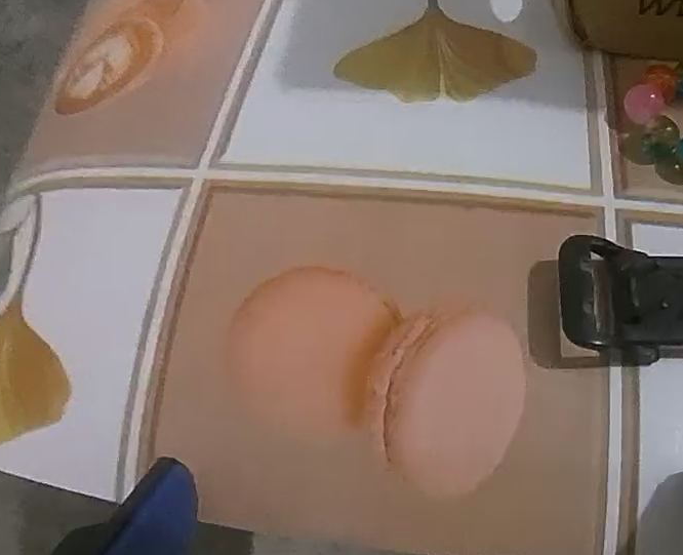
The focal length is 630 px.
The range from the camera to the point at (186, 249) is 14.9 cm.
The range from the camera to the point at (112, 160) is 16.6 cm.
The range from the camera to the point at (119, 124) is 17.2 cm.
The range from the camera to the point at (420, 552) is 11.2 cm.
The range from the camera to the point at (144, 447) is 13.0 cm.
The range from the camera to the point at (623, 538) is 10.6 cm.
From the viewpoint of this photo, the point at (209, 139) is 16.3 cm away.
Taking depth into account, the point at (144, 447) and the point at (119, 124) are 9.3 cm apart.
